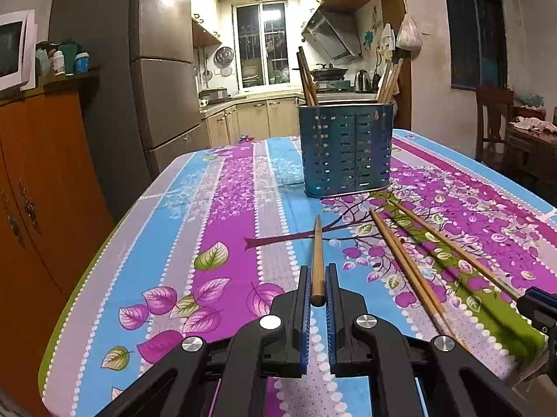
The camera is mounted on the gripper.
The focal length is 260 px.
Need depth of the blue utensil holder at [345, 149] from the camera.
About 14.6 in.
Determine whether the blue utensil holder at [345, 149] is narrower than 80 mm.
No.
